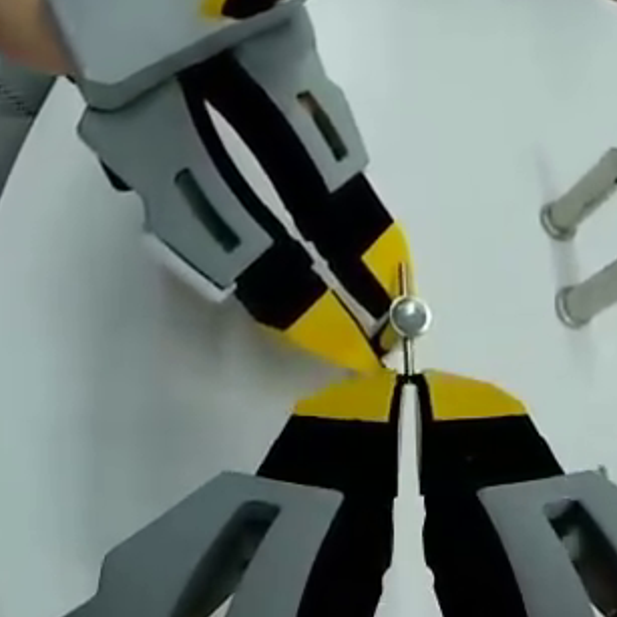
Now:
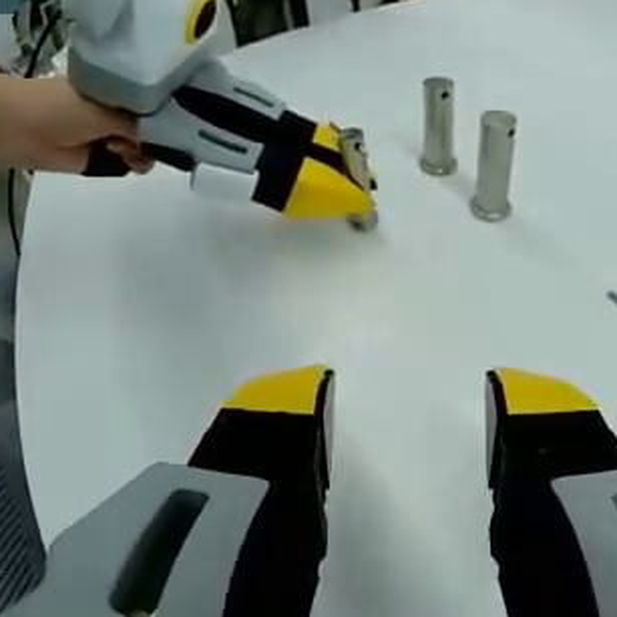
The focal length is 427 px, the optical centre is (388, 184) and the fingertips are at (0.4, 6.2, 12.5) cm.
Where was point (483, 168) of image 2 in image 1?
[599, 278]
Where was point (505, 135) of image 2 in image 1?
out of view
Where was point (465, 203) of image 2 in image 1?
[555, 286]
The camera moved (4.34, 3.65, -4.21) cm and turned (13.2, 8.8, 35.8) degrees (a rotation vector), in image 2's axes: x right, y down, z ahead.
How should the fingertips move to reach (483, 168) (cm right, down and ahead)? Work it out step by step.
Same point in image 1: (599, 278)
Lens distortion: too large to triangulate
Estimated depth ≈ 23.6 cm
Right of the camera ≈ 5.4 cm
Down from the camera ≈ -0.9 cm
From the fingertips = (right, down, depth) − fingertips = (5.4, -0.9, 23.6) − (0.4, 6.2, 12.5) = (5.0, -7.1, 11.1) cm
Between the fingers? no
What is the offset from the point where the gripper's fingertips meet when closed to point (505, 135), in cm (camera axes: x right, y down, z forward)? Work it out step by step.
Same point in image 1: out of view, so can't triangulate
Estimated depth ≈ 21.7 cm
Right of the camera ≈ 6.1 cm
Down from the camera ≈ -2.6 cm
From the fingertips = (right, down, depth) − fingertips = (6.1, -2.6, 21.7) − (0.4, 6.2, 12.5) = (5.7, -8.8, 9.2) cm
Between the fingers? no
